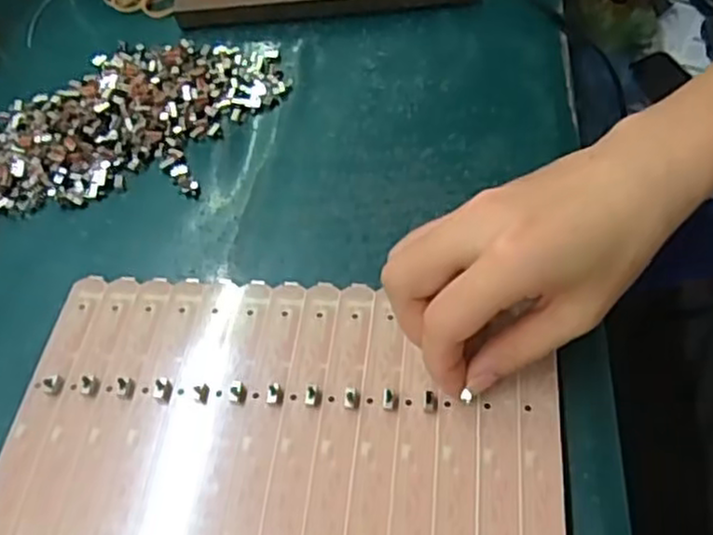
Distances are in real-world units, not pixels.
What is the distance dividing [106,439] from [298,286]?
0.108 m

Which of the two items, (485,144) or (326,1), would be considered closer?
(485,144)

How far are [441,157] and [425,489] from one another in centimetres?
18.2

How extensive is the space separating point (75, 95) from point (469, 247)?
29.8 cm

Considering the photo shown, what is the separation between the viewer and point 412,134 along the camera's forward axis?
1.347 feet

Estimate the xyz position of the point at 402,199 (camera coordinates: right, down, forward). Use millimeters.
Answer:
(25, -37, 386)

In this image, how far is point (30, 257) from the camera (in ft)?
1.321

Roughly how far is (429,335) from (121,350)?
0.509 feet

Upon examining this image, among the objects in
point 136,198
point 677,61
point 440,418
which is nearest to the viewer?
point 440,418

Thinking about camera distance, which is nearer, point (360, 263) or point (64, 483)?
point (64, 483)

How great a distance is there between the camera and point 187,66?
45.5 centimetres

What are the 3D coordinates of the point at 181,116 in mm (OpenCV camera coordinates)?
(-104, -91, 432)

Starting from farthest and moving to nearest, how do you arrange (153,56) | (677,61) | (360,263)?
(677,61) > (153,56) > (360,263)

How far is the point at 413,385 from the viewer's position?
1.062 ft

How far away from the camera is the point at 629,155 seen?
0.283 m

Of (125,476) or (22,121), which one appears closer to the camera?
(125,476)

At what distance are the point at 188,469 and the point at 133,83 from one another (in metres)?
0.243

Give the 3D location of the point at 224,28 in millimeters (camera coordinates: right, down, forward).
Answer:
(-89, -162, 482)

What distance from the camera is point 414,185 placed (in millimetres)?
391

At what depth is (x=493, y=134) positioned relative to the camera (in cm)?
40.3

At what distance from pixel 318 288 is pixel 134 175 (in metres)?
0.138

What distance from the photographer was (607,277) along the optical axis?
0.888 feet

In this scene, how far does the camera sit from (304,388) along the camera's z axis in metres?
0.330
